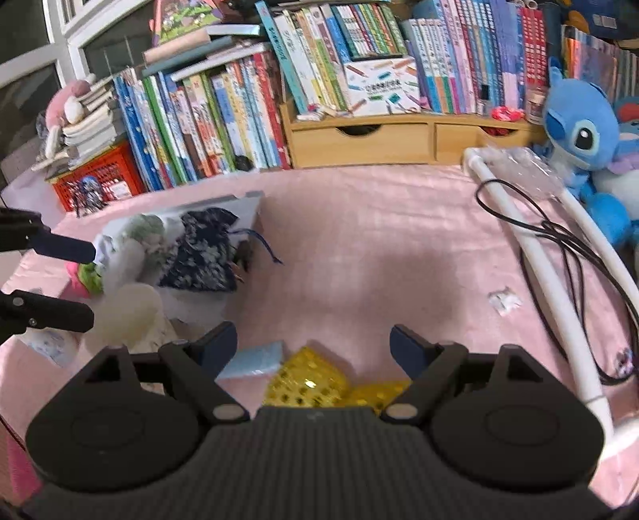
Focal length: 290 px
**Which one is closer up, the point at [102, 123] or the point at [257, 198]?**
The point at [257, 198] is closest.

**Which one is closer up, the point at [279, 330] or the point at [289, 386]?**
The point at [289, 386] is closest.

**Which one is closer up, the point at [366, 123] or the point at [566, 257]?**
The point at [566, 257] is closest.

